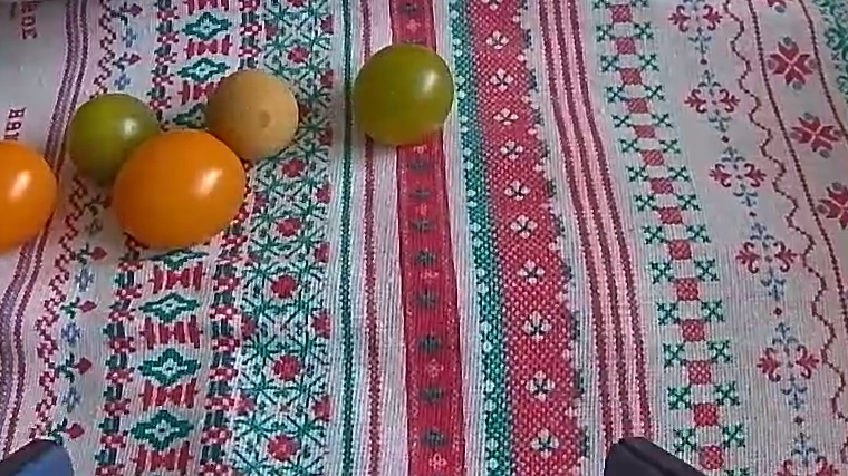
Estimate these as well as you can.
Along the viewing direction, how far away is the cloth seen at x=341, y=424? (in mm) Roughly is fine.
~202 millimeters
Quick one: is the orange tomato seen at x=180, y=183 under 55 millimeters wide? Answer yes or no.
yes
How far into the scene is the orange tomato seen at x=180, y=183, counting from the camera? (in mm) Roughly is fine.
~218 millimeters
